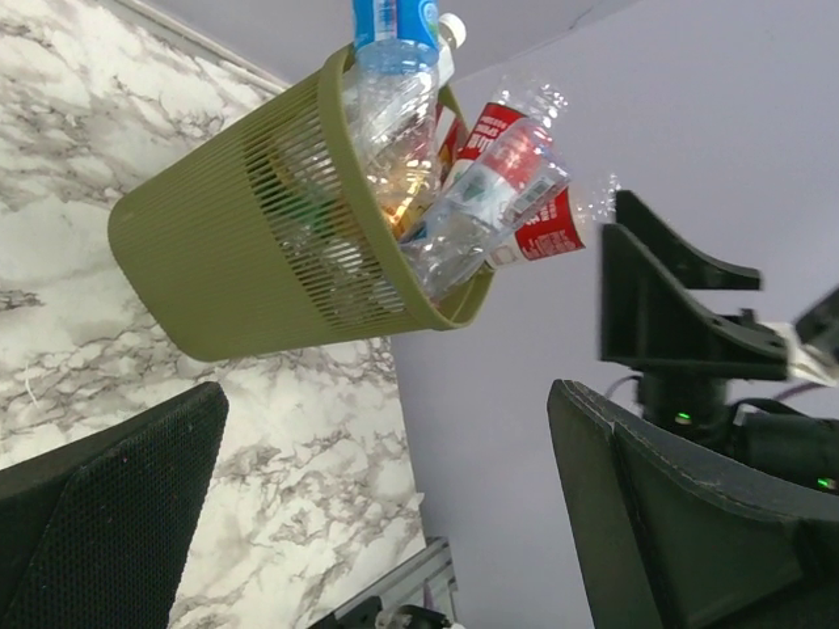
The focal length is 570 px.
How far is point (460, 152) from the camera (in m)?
0.483
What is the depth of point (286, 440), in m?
0.696
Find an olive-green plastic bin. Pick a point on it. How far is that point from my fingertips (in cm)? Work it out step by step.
Where the fingertips would meet: at (384, 392), depth ≈ 14.9 cm
Olive-green plastic bin: at (254, 249), depth ≈ 46.4 cm
Forward = object depth - fingertip depth = 46.4 - 14.9 = 31.5 cm
Right of the fingertips ≈ -12.2 cm
Down from the fingertips ≈ -7.8 cm
Straight-line distance = √(forward² + right² + down²) = √(31.5² + (-12.2)² + (-7.8)²) = 34.7 cm
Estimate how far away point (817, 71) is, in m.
0.709
